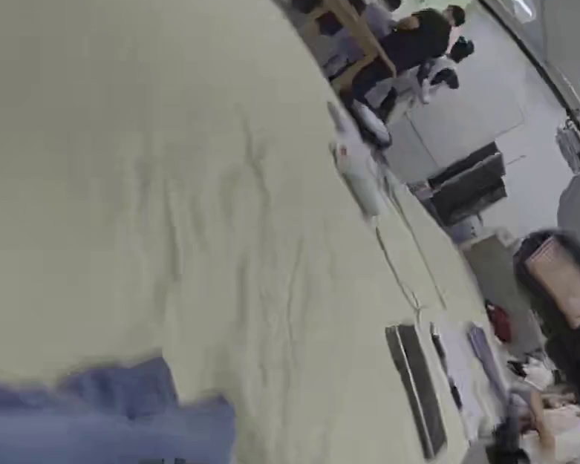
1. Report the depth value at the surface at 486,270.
Roughly 331.1 cm.
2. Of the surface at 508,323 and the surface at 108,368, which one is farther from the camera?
The surface at 508,323.
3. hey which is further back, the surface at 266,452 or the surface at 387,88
The surface at 387,88.
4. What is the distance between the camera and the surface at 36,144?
Roughly 18.2 cm.
